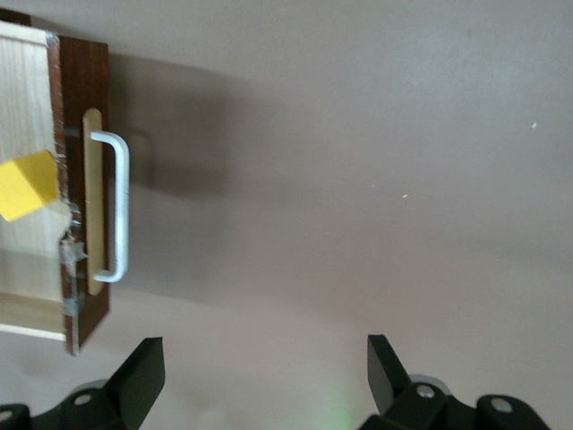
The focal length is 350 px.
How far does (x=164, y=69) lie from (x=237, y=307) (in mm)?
361

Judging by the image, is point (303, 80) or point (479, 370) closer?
point (303, 80)

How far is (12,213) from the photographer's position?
33.6 cm

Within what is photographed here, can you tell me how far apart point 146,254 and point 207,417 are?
1.150 ft

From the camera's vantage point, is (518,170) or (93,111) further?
(518,170)

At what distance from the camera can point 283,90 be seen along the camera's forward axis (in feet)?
1.413

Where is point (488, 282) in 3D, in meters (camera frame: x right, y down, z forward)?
(0.289, 0.096, 0.497)

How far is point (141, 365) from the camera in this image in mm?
125

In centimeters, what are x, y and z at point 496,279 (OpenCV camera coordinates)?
(29.8, 9.0, 49.4)

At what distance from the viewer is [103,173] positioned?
1.159 feet

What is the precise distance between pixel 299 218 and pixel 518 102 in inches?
11.99

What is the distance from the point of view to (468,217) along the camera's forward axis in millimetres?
465

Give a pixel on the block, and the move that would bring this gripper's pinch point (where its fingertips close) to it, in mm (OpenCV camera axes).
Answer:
(29,185), offset (-235, -89, 162)

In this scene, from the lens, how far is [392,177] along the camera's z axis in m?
0.456

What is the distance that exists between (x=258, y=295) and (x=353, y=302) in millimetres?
147

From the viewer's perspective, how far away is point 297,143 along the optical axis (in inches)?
17.81

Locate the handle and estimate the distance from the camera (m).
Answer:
(122, 207), 0.352 m

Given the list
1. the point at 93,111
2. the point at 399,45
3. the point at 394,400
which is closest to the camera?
the point at 394,400

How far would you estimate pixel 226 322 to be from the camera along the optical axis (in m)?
0.568
